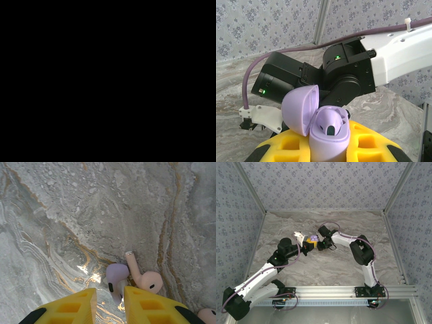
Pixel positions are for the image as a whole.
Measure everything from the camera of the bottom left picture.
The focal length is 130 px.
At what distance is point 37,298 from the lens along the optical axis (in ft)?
0.43

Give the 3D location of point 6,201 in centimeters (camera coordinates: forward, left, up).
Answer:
(12.5, 9.8, 4.0)

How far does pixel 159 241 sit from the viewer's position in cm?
8.9

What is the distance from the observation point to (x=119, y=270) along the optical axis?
0.09m

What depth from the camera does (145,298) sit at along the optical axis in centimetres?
7.2

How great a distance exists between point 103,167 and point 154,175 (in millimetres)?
36

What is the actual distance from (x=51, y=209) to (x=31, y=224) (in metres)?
0.03

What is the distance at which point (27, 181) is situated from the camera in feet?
0.38

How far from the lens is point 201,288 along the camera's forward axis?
8.6 cm

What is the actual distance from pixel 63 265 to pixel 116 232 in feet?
0.19

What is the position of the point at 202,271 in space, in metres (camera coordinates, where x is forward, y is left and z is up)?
(0.084, -0.061, -0.018)

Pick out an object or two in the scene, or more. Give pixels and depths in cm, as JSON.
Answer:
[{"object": "lilac earbud", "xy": [115, 278], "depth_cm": 9.1}]

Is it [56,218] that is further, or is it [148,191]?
[56,218]

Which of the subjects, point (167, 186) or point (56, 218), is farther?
point (56, 218)

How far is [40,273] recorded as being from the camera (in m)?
0.13

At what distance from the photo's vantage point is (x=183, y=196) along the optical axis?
3.18 inches

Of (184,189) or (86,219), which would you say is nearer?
(184,189)
